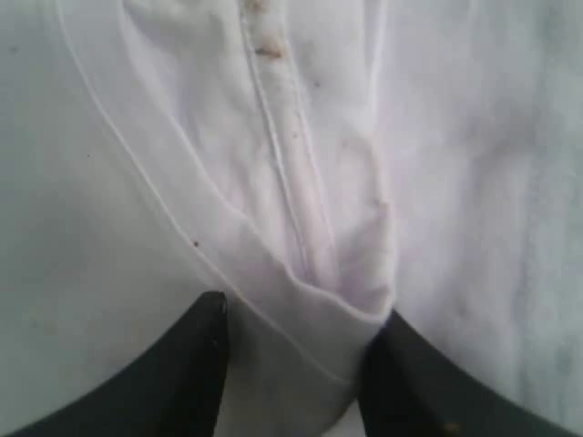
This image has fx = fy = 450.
Report the depth value at pixel (451, 370).
1: 0.351 m
2: 0.039 m
3: 0.081 m
4: 0.169 m
Answer: 3
distance pixel (332, 21) and pixel (198, 104)
1: 0.025 m
2: 0.039 m
3: 0.016 m
Answer: 2
Tell me the distance from the viewpoint to pixel (532, 394).
1: 0.027 m
2: 0.102 m
3: 0.052 m
4: 0.014 m
Answer: 2
Please compute the straight-line distance between pixel (357, 32) and pixel (552, 48).
1: 0.021 m
2: 0.144 m
3: 0.040 m
4: 0.076 m
Answer: 3
Camera-wise, pixel (552, 48) or pixel (198, 104), which is closer?
1: pixel (198, 104)
2: pixel (552, 48)
Answer: 2
how far pixel (532, 394) from pixel (451, 370)
1: 0.054 m
2: 0.036 m
Answer: 2
